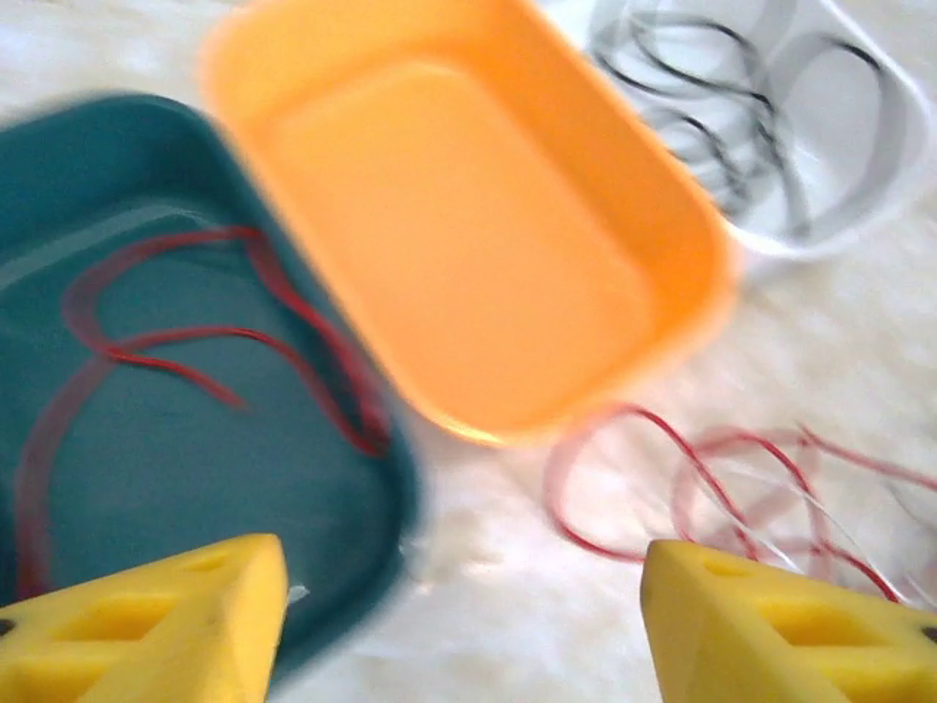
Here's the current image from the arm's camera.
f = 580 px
Between the teal tray near <167, 472> and the white tray near <830, 110>, the object the gripper's fingertips would have to travel farther to reach is the white tray.
In the photo, the orange tray near <519, 252> appears, relative to the teal tray near <167, 472>, more to the right.
In this shot, the vertical image direction of the teal tray near <167, 472> with respect to the orange tray near <519, 252> is down.
